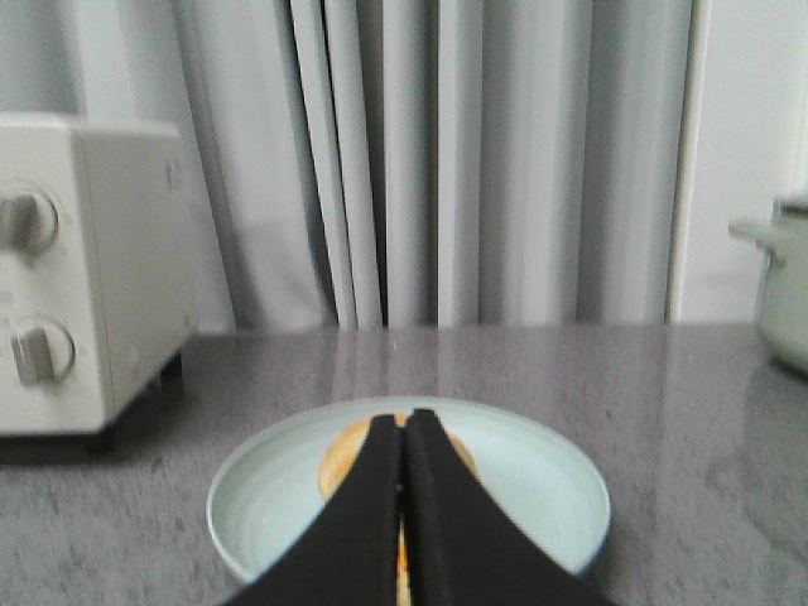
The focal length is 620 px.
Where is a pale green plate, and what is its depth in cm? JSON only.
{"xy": [530, 487], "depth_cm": 34.7}
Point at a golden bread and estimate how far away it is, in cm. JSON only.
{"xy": [338, 461], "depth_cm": 31.8}
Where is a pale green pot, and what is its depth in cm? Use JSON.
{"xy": [788, 289], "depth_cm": 51.4}
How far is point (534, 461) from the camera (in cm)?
36.2
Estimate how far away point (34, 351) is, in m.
0.35
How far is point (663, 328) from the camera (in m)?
0.68
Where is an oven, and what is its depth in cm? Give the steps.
Pixel: (112, 253)
Opposite edges: (98, 125), (98, 432)
Apparent size = 432 − 125 = 307 px
Actual size ≈ 18.3 cm
Depth = focal length × actual size ÷ apparent size = 620 × 18.3 ÷ 307 = 37.0 cm
